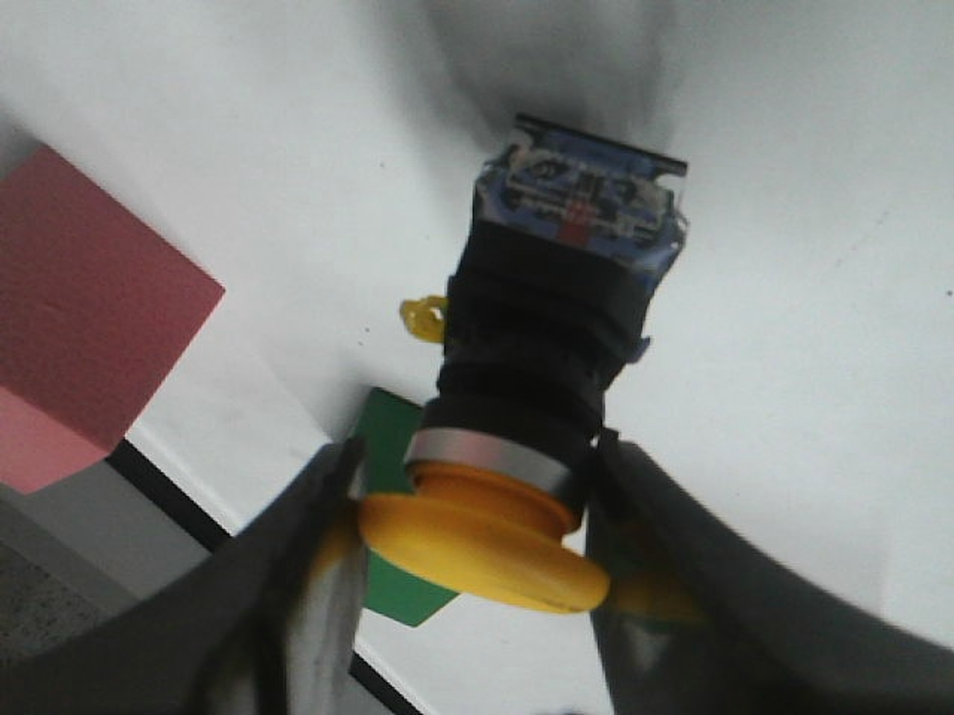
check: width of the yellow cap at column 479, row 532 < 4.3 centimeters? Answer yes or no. yes
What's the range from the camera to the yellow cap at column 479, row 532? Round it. It's about 9 centimeters away.
